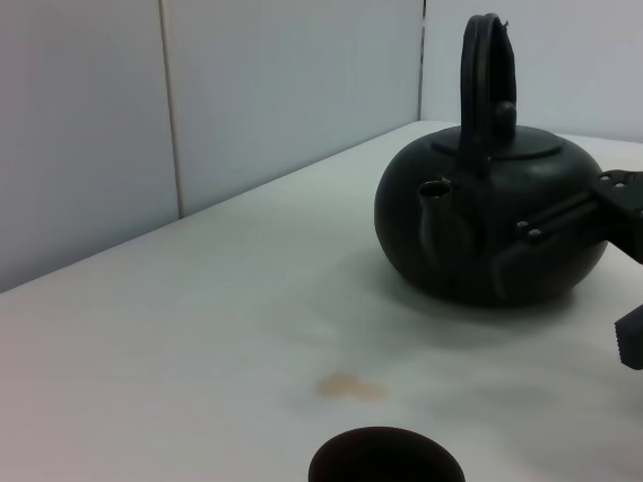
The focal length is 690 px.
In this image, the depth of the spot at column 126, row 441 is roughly 28.8 centimetres.
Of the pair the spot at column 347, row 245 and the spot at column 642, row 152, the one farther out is the spot at column 642, row 152.
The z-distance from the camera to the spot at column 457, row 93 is 81.1 centimetres.
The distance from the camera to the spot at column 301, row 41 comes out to 61.5 centimetres.
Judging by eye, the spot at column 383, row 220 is 39.6 centimetres from the camera.
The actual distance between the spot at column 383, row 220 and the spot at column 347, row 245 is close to 8.8 centimetres.
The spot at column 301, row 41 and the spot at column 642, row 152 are 34.9 centimetres apart.
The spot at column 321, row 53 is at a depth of 64.5 centimetres.
